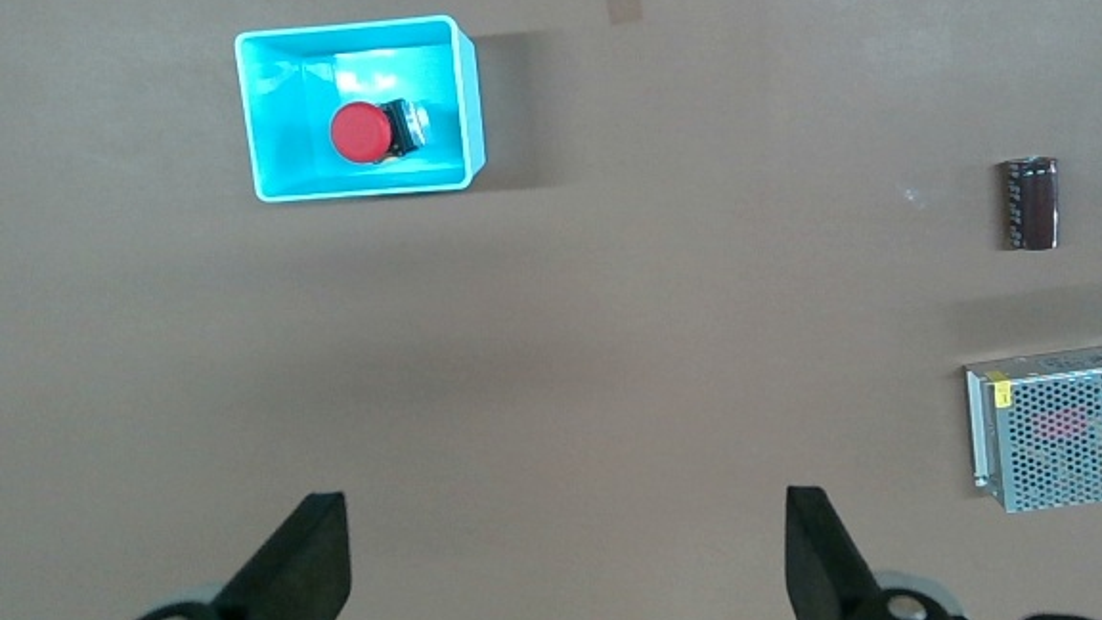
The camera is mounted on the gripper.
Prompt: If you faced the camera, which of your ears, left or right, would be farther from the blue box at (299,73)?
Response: left

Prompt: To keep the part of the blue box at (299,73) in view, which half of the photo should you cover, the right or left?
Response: right

